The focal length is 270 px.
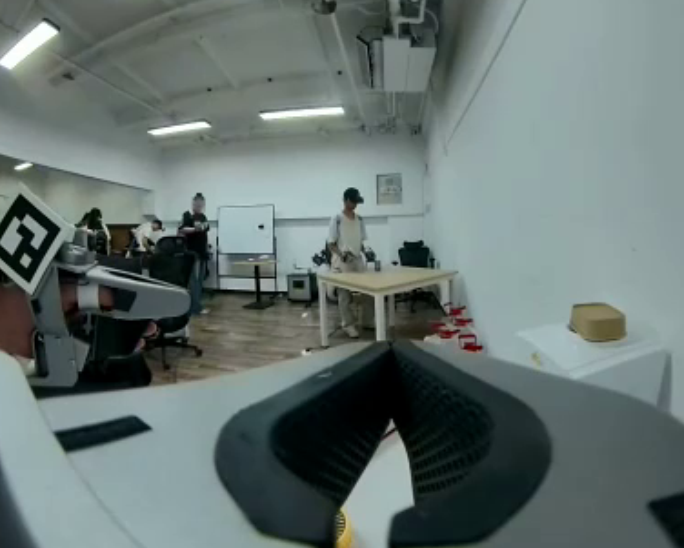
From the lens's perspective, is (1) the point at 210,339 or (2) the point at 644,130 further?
(1) the point at 210,339

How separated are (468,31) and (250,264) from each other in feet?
16.099

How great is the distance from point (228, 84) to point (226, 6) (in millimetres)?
1635

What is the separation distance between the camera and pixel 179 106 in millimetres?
3981

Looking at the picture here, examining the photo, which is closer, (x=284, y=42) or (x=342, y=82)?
(x=284, y=42)

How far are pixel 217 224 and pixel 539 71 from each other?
564.5 centimetres

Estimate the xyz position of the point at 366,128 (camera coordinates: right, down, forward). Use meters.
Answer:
(0.372, -2.514, 4.319)

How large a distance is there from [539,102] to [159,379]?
3.238 m

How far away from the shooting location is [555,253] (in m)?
0.892

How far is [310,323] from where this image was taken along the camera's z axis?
149.84 inches

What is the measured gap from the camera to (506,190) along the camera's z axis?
130.3 centimetres

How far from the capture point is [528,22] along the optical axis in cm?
68.7

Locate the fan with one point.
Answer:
[342,528]

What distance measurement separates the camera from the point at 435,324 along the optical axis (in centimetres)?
188.8

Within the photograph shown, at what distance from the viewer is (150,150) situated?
5.065 metres

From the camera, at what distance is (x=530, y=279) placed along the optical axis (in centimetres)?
113.9

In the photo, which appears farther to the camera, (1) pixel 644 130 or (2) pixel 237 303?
(2) pixel 237 303

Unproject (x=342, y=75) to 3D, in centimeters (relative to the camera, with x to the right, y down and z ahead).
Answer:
(-8.0, -275.7, 323.5)
